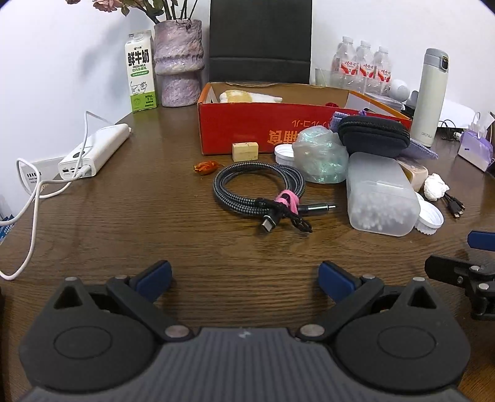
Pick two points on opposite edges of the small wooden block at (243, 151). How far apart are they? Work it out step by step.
Real size ~ 3.3 cm
Edges: (232, 153), (258, 150)
Size in pixels = sqrt((258 - 232)**2 + (153 - 150)**2) = 26 px
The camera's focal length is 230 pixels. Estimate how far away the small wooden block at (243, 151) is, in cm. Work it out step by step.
Depth = focal length * real size / size in pixels = 230 * 3.3 / 26 = 29.2 cm
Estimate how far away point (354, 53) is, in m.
0.518
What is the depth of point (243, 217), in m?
0.200
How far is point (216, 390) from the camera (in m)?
0.037
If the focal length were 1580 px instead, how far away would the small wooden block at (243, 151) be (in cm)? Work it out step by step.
Depth = focal length * real size / size in pixels = 1580 * 3.3 / 26 = 200.5 cm
